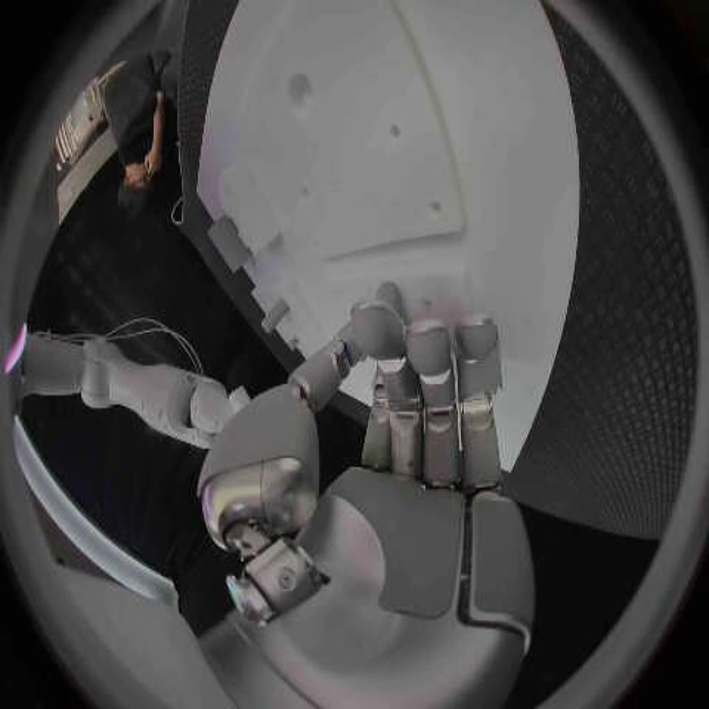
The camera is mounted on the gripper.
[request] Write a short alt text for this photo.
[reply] A fisheye wrist-camera view of a grey robotic hand reaching towards a pale surface, with a person in the background.
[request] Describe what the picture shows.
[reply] A grey robotic hand with jointed fingers is held over a large whitish surface with small dark spots, while another robotic limb and a person in dark clothing appear off to the left.
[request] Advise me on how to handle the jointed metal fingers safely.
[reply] Keep your own fingers clear of the joints and avoid forcing them to bend, as they could pinch or be damaged.
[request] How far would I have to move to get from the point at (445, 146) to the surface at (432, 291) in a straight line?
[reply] 6.1 cm
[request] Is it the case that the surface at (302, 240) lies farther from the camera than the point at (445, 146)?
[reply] Yes
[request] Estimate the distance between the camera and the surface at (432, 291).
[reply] 10.5 cm
